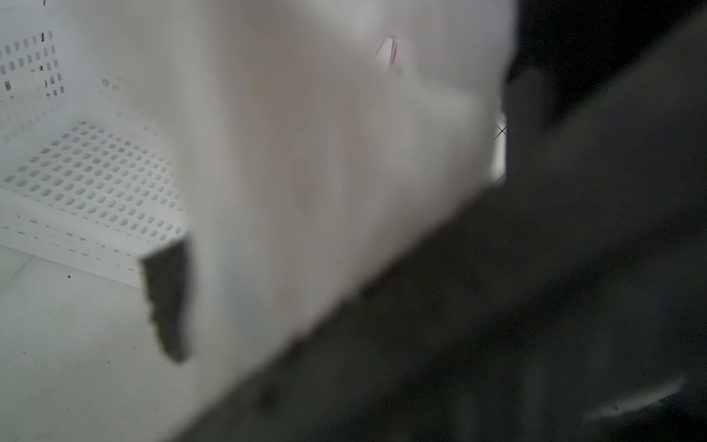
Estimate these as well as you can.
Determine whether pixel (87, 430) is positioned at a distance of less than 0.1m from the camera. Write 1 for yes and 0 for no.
0
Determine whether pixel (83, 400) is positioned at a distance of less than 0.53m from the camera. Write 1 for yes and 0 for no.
1
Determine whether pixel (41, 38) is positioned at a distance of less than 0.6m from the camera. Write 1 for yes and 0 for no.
1
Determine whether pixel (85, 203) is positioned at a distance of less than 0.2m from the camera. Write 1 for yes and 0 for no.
0
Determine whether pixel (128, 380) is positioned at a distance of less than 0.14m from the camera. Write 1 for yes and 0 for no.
0
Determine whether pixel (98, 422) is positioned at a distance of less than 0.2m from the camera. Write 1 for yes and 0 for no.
0
